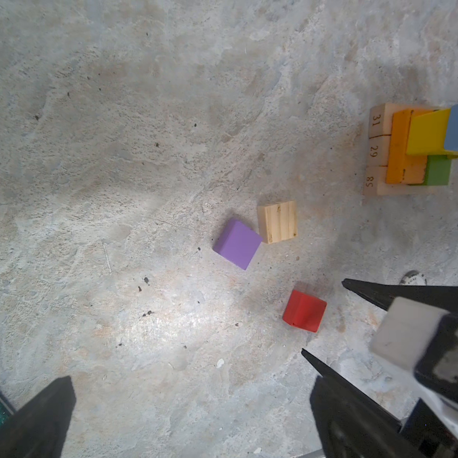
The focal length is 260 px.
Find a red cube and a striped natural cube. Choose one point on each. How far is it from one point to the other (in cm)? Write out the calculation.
Red cube: at (304, 310), depth: about 23.7 cm
Striped natural cube: at (277, 221), depth: about 21.6 cm
Difference across the image: about 8.1 cm
Depth difference = 23.7 - 21.6 = 2.1 cm
Straight-line distance = sqrt(difference across the image^2 + depth difference^2) = sqrt(8.1^2 + 2.1^2) = 8.4 cm
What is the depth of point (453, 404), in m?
0.091
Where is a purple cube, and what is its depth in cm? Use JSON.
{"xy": [237, 244], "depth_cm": 20.9}
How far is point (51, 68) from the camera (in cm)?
17.0
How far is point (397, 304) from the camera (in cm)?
11.8
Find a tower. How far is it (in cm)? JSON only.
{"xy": [414, 151], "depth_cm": 21.3}
